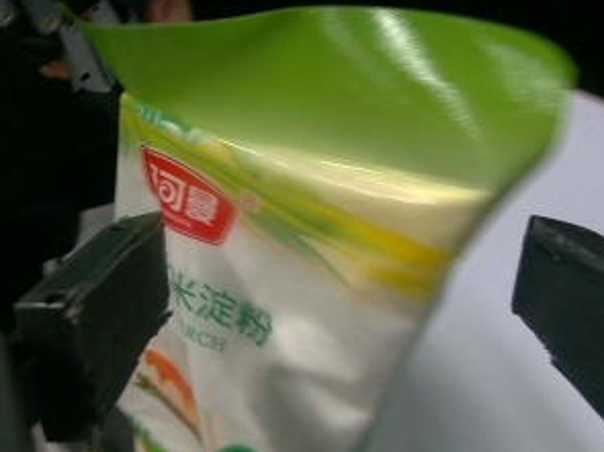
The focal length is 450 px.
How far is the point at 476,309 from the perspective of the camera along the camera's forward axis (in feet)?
1.087

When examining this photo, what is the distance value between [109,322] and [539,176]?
1.492ft

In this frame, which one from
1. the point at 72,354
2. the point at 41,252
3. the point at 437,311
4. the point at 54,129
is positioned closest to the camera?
the point at 72,354

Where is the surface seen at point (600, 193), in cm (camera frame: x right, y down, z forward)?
(27.1, -3.0, 40.4)

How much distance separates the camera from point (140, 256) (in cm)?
8.2

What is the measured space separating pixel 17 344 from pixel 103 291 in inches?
0.53

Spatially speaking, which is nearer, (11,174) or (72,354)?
(72,354)

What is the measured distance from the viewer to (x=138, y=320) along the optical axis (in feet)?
0.271

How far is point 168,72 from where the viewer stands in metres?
0.147

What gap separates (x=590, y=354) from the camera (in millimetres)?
77

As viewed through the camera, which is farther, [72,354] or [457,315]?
[457,315]

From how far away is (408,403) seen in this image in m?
0.285

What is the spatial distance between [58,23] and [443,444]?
29.1 centimetres

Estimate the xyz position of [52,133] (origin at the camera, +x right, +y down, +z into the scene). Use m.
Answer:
(-0.172, -0.064, 0.302)

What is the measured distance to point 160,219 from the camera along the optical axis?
0.300ft

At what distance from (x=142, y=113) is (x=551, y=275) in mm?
114

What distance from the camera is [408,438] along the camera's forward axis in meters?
0.268
